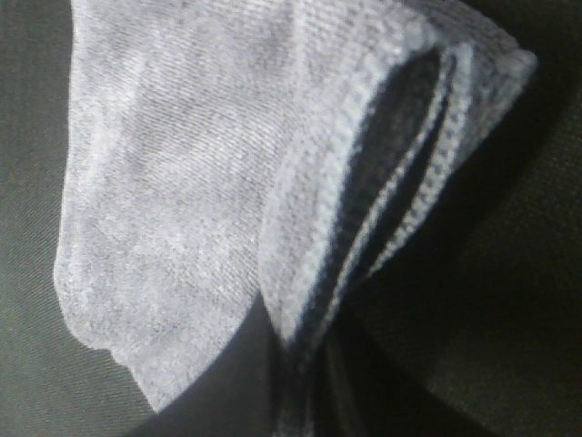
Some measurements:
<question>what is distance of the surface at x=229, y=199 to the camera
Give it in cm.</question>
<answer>13.2 cm</answer>
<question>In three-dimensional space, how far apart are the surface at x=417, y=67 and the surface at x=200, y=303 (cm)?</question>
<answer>9.8 cm</answer>
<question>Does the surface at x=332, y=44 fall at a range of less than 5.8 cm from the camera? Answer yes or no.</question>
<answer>No</answer>
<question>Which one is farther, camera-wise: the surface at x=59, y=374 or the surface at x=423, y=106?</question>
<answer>The surface at x=59, y=374</answer>
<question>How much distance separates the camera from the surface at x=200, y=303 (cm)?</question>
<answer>14.4 cm</answer>
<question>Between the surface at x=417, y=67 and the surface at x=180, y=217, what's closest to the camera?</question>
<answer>The surface at x=417, y=67</answer>
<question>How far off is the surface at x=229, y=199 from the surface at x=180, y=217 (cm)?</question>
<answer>2.3 cm</answer>
